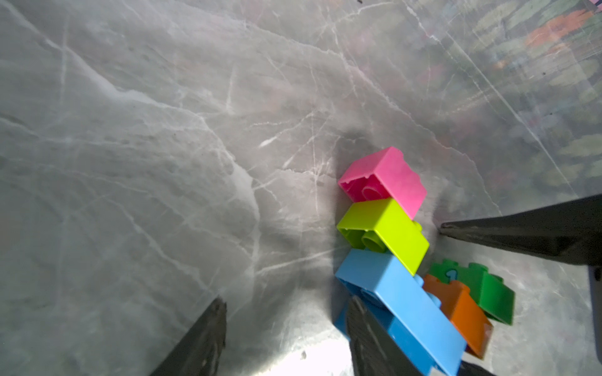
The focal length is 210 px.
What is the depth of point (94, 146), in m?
0.087
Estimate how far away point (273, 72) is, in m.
0.121
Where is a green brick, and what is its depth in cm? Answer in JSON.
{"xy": [482, 286], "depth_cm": 11.1}
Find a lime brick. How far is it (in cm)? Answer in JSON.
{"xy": [387, 231], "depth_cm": 9.4}
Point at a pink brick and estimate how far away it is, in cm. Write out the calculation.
Pixel: (387, 179)
Edges: (379, 199), (394, 147)
Size in pixels = √((394 - 379)² + (199 - 147)²) = 54 px
Physical size ≈ 2.5 cm
Distance from the camera = focal length × physical size / size in pixels = 210 × 2.5 / 54 = 9.7 cm
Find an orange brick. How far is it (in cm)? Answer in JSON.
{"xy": [462, 309], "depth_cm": 10.4}
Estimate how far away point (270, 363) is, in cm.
10.0
